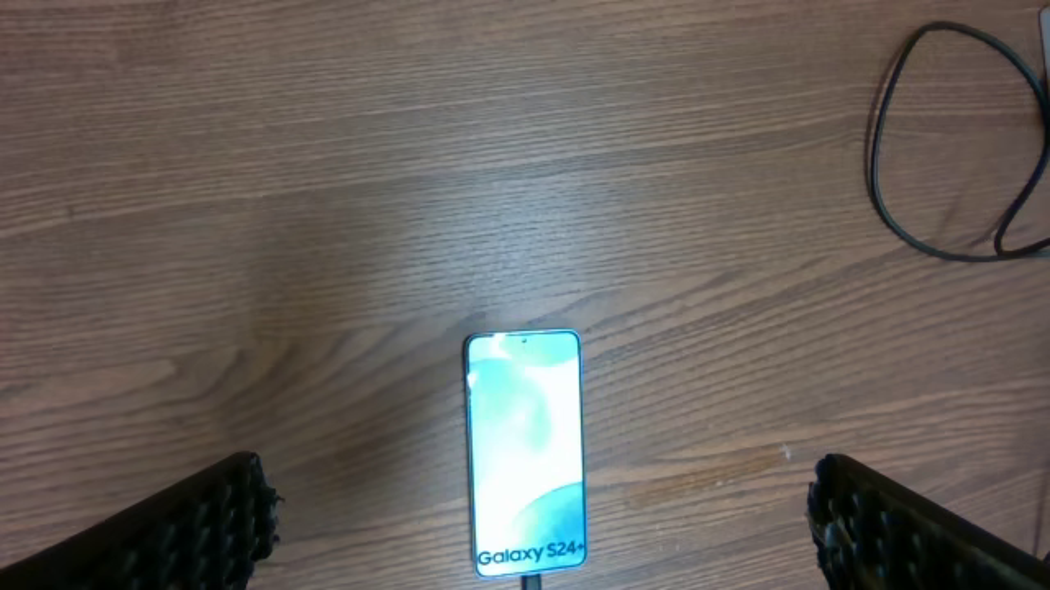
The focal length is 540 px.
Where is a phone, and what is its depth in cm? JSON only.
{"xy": [522, 367], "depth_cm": 34.2}
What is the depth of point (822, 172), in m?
0.394
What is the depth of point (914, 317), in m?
0.410
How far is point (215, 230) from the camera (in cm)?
31.6
